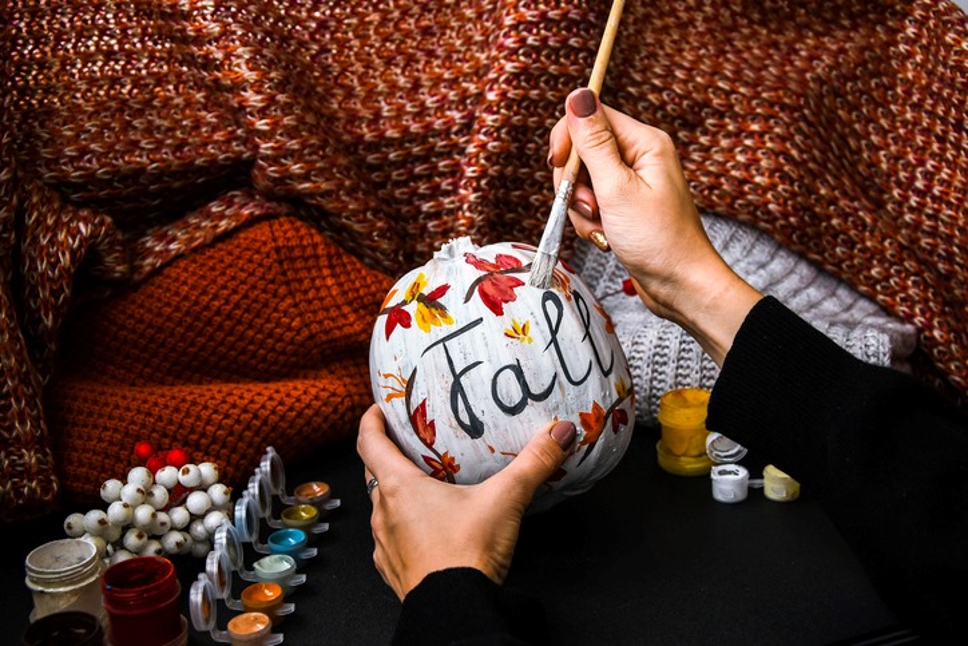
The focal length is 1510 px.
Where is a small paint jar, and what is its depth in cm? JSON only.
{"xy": [683, 432], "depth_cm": 98.3}
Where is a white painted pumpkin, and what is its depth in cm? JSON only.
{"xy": [498, 367], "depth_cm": 82.8}
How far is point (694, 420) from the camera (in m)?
0.98
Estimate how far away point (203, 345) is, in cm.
100.5
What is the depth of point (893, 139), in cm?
111.0
